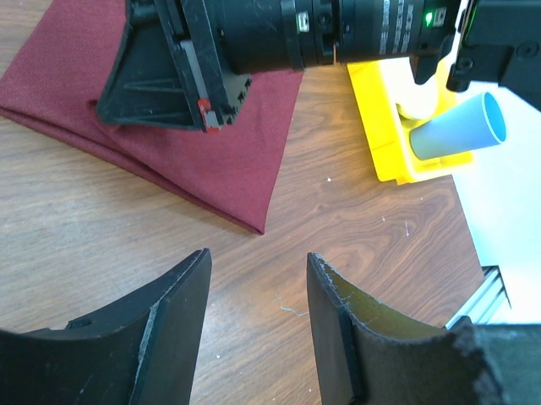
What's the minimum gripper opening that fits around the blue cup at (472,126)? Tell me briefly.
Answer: I'd say 7.2 cm.
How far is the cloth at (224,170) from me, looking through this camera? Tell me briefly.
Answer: Close to 33.3 cm.
